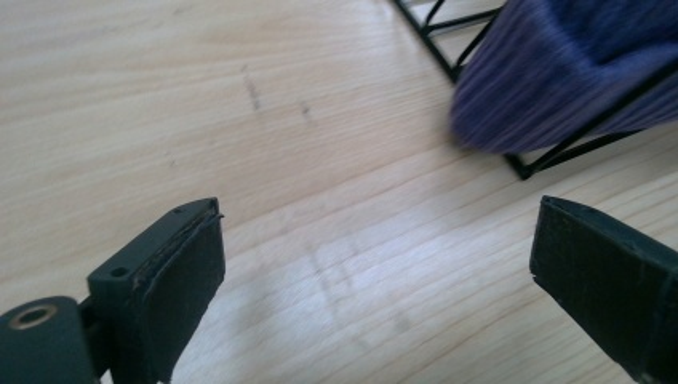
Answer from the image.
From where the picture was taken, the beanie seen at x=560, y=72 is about 4 inches away.
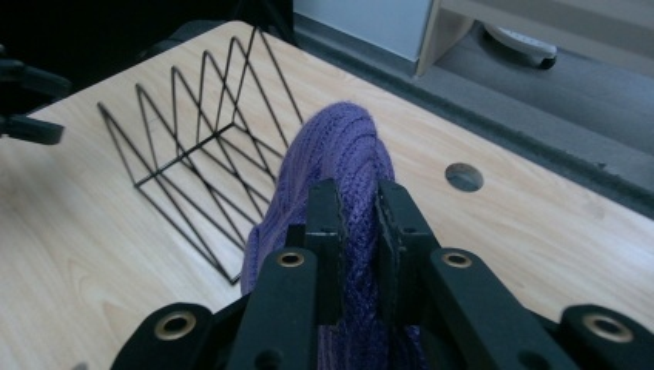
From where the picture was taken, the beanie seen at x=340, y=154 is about 5 inches away.
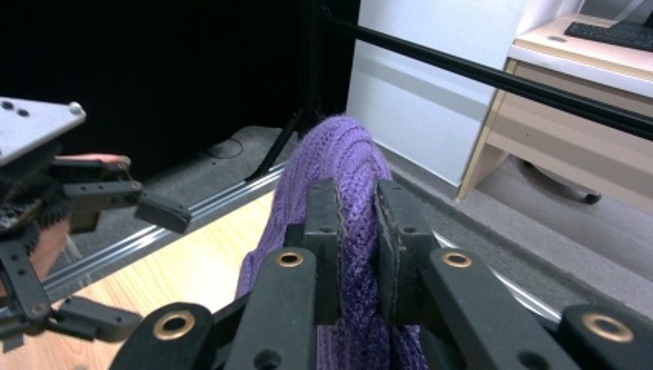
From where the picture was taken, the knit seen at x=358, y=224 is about 4 inches away.
